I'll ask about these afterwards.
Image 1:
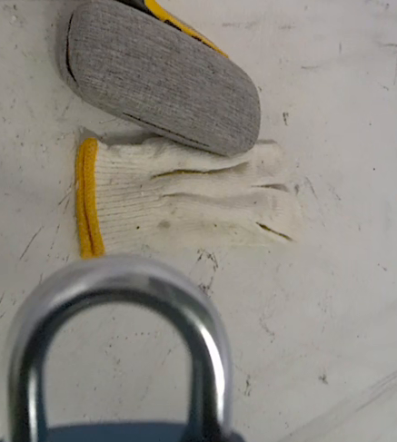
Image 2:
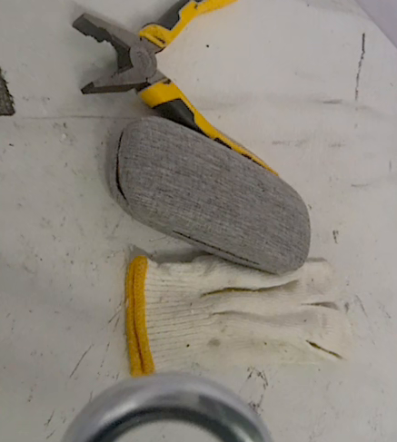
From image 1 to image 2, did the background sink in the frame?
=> yes
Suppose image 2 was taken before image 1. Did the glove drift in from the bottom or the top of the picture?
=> the bottom
